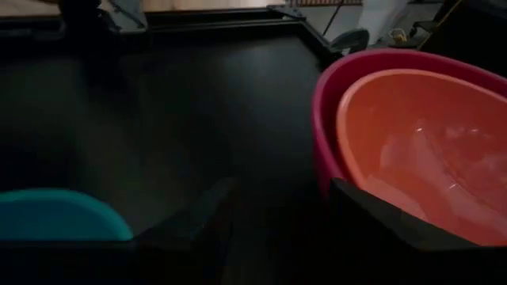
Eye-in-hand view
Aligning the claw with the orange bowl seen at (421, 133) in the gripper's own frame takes 16.4 centimeters to the right and 2.9 centimeters down.
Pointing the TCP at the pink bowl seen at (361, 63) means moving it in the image up.
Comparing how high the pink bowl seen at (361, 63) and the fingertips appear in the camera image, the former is higher.
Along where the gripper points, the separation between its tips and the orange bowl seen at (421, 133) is 16.0 centimeters.
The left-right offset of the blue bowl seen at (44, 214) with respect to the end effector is 14.9 centimeters to the left.
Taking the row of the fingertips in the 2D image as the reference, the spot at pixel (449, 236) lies below it.
